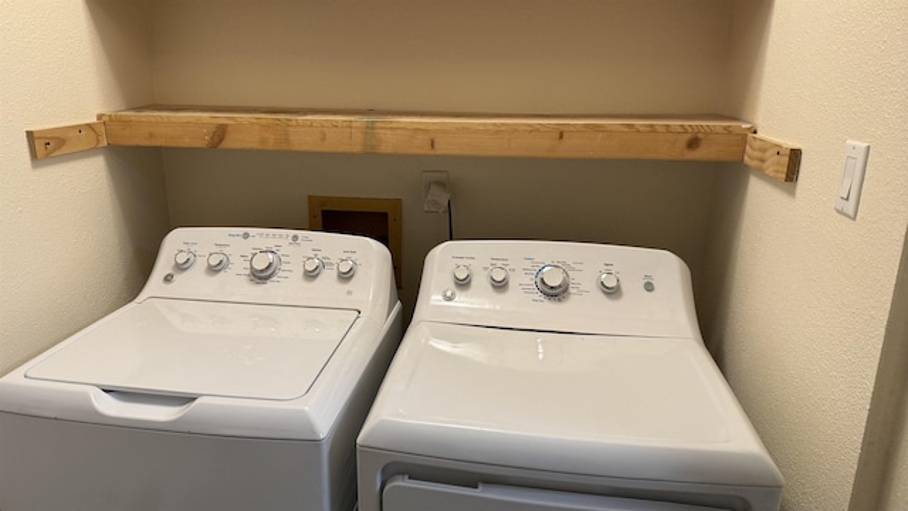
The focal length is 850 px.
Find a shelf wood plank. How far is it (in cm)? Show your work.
Pixel: (433, 135)
Opposite edges: (98, 118), (745, 141)
Apparent span = √((745 - 98)² + (141 - 118)²) = 647 px
True span ≈ 149.2 cm
Depth = focal length · true span / apparent span = 850 · 149.2 / 647 = 196.0 cm
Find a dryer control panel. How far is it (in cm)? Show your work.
Pixel: (559, 287)
Opposite edges: (423, 278), (693, 295)
Apparent span = √((693 - 423)² + (295 - 278)²) = 271 px
True span ≈ 61.0 cm
Depth = focal length · true span / apparent span = 850 · 61.0 / 271 = 191.3 cm
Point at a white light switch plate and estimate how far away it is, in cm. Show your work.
Pixel: (851, 178)
Opposite edges: (844, 215), (859, 142)
Apparent span = √((859 - 844)² + (215 - 142)²) = 75 px
True span ≈ 12.4 cm
Depth = focal length · true span / apparent span = 850 · 12.4 / 75 = 140.5 cm
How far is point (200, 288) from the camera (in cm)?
199.1
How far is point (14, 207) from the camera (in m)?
1.79
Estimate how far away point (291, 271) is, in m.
2.00
